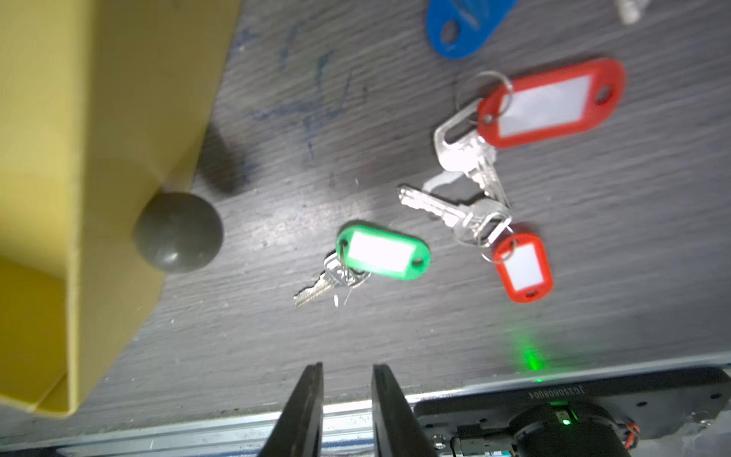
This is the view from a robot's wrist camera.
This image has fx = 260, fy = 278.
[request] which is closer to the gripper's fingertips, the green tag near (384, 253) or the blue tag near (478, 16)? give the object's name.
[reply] green tag
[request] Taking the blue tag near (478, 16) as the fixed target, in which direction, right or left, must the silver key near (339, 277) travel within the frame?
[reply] right
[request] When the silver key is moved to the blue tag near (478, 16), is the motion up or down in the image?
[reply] up
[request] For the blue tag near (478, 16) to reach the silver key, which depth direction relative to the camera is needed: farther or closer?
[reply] farther
